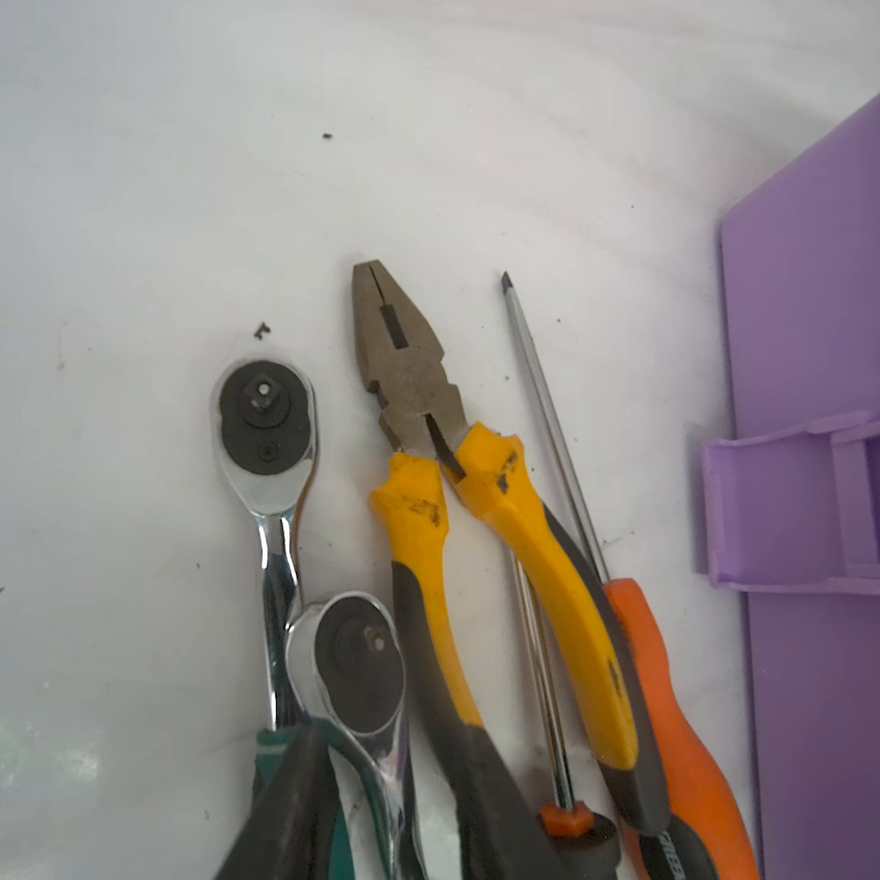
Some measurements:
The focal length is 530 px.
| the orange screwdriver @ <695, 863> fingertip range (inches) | 3.9 |
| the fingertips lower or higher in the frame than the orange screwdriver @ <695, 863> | higher |
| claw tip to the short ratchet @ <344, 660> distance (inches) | 1.2 |
